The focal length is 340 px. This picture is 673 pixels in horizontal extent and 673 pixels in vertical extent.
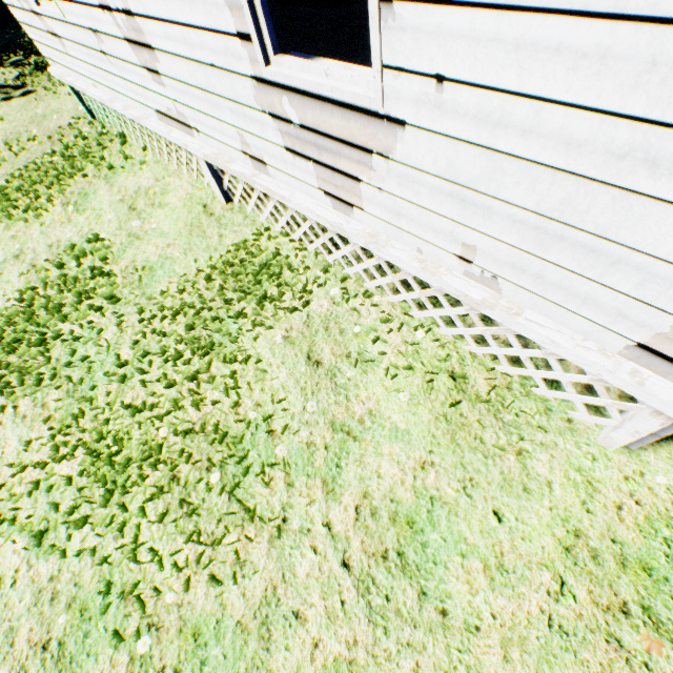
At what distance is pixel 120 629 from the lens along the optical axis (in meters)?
2.33

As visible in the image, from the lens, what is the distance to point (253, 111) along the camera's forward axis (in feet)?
8.68

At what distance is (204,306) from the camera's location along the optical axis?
3.72 meters

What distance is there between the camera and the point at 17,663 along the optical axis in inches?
90.9

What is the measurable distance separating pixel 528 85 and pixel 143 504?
11.6 ft

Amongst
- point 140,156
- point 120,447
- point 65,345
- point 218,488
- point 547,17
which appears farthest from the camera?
point 140,156

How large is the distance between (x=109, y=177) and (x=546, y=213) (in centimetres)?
661

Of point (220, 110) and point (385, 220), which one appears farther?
point (220, 110)

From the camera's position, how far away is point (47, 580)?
2.53 metres

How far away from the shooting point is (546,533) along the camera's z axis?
7.29 ft

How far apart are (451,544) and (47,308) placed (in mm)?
4913

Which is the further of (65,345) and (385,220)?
(65,345)

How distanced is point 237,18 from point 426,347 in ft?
8.86

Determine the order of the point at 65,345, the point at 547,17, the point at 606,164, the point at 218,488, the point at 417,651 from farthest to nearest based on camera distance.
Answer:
the point at 65,345 → the point at 218,488 → the point at 417,651 → the point at 606,164 → the point at 547,17

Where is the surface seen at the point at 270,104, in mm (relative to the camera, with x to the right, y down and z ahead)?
(-475, -1674, 2430)

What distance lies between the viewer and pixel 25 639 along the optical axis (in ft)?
7.75

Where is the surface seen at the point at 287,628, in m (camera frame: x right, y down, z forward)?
(-0.32, 1.94, 2.24)

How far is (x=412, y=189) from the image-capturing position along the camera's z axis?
6.64ft

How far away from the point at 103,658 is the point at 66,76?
322 inches

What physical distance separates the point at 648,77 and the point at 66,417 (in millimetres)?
4536

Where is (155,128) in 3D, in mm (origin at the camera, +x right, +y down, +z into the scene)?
(-2289, -2621, 4246)

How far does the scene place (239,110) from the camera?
2.79 m
